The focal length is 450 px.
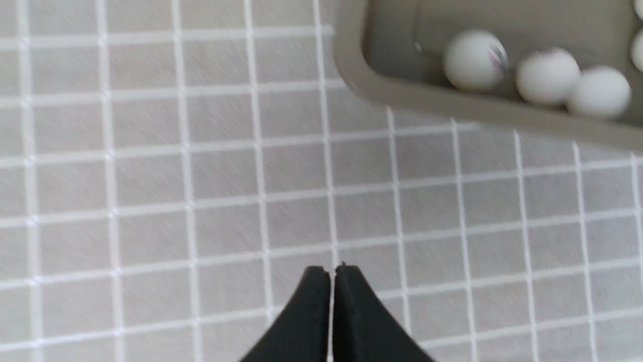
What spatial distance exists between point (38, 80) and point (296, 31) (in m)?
0.170

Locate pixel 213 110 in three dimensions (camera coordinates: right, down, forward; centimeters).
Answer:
(-7.4, -5.2, 30.7)

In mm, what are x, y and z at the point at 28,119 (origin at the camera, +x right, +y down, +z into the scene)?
(-187, -42, 288)

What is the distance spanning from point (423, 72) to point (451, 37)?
3.2 centimetres

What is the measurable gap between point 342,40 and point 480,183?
0.165 meters

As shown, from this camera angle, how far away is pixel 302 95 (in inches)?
12.47

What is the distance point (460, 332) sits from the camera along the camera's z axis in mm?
326

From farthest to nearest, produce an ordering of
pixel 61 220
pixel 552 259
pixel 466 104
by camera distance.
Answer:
pixel 552 259 → pixel 61 220 → pixel 466 104

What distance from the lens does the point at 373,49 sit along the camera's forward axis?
32.2cm

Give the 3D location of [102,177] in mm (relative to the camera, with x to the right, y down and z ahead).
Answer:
(-142, -6, 293)

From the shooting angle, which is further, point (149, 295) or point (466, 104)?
point (149, 295)

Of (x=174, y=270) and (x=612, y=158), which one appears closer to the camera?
(x=174, y=270)

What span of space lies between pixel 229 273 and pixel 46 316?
0.113 metres

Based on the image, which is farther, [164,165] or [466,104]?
[164,165]

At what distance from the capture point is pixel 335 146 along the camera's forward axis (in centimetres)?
31.8

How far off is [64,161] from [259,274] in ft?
0.472

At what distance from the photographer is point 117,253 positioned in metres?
0.291

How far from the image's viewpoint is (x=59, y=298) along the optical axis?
0.932 feet

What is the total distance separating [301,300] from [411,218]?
23.8 cm

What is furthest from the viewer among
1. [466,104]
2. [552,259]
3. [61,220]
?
[552,259]

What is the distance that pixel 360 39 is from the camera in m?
0.228

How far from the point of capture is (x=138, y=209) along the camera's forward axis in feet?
0.968

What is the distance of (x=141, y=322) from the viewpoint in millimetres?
291
